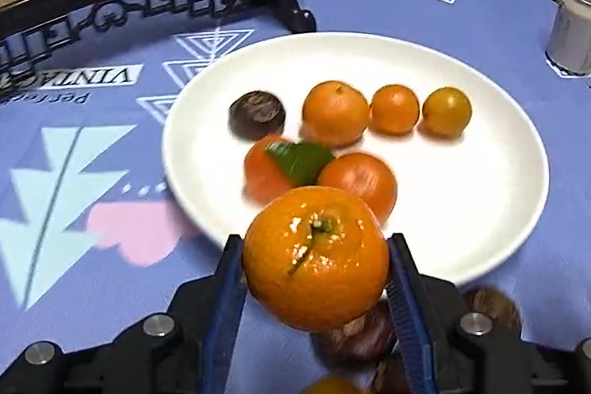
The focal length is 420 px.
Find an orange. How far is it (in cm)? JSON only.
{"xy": [315, 253], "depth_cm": 10.1}
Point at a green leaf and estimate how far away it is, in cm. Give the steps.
Position in the image: (300, 161)
Endpoints: (286, 141), (318, 174)
Span in pixels = √((318 - 286)² + (174 - 141)²) = 46 px
True span ≈ 2.5 cm
Depth = focal length × true span / span in pixels = 420 × 2.5 / 46 = 22.8 cm
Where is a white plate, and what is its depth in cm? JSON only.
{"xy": [469, 198], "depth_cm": 26.2}
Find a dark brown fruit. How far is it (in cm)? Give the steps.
Position in the image: (258, 115)
Endpoints: (229, 123), (283, 107)
Span in pixels = √((283 - 229)² + (123 - 107)²) = 56 px
True span ≈ 3.9 cm
Depth = focal length × true span / span in pixels = 420 × 3.9 / 56 = 29.2 cm
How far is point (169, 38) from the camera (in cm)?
41.7
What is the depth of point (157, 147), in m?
0.29
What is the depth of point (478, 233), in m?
0.24
